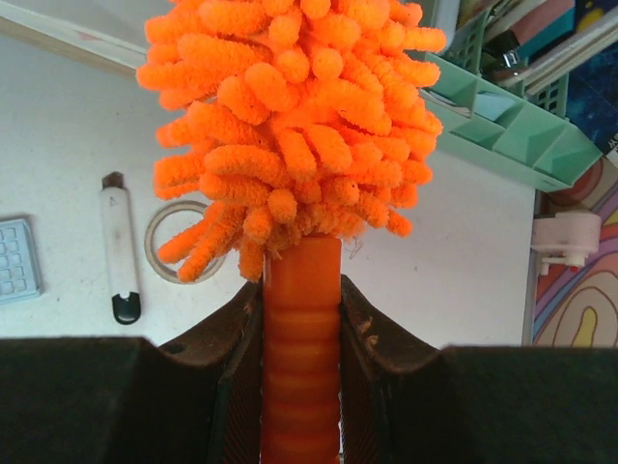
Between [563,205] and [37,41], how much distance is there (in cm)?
74.4

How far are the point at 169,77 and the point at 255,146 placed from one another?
29 millimetres

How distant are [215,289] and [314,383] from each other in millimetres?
359

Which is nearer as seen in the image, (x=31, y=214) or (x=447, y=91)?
(x=31, y=214)

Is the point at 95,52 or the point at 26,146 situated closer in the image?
the point at 95,52

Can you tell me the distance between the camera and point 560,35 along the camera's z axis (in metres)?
0.488

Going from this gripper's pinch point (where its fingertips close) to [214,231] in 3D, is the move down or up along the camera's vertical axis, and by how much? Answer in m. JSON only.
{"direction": "up", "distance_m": 0.019}

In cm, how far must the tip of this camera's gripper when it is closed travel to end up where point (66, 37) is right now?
30.8

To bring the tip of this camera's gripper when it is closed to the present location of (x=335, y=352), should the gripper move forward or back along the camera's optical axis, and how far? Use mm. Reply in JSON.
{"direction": "back", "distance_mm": 37}

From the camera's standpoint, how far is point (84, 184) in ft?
1.369

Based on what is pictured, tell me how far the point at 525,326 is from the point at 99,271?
0.611 meters

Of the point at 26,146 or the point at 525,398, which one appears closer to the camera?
the point at 525,398

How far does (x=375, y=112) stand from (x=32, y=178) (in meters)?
0.434

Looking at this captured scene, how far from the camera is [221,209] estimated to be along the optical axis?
0.352 ft

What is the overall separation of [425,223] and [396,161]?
47.0 cm

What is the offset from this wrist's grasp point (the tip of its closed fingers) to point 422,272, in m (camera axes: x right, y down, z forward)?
(0.165, 0.034, 0.395)

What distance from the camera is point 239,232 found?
0.109m

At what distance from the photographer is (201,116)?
9.5 centimetres

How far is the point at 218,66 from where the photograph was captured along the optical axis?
0.095m

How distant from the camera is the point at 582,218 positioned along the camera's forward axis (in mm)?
576

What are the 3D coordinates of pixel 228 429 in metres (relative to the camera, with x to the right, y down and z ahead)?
(-0.014, 0.033, 0.065)

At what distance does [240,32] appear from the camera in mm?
95

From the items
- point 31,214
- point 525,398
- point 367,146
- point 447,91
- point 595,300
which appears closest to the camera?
point 525,398

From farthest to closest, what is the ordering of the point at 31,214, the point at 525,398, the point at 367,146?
the point at 31,214 → the point at 367,146 → the point at 525,398

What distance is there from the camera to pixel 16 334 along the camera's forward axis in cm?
38.2

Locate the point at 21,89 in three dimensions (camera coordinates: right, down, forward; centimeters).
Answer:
(-30.8, -15.8, 40.8)

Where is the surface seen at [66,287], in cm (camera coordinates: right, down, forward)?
(-25.5, 5.4, 40.0)
